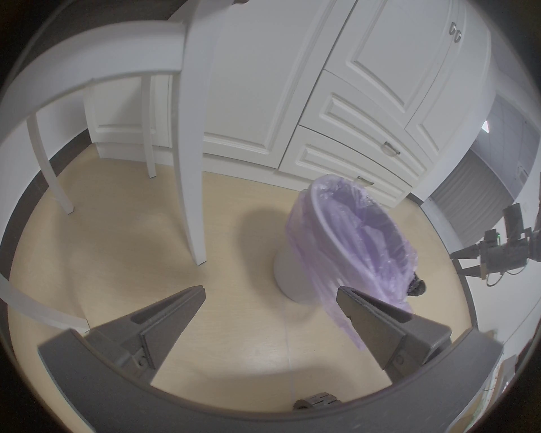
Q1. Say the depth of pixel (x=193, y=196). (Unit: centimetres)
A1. 16 centimetres

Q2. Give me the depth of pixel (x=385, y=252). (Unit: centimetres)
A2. 25 centimetres

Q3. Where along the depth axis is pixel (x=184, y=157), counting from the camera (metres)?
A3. 0.12 metres

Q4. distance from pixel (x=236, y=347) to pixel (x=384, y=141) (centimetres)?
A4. 78 centimetres

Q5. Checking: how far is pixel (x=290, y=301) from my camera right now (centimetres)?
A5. 33 centimetres

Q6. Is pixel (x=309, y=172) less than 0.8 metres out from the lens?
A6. yes

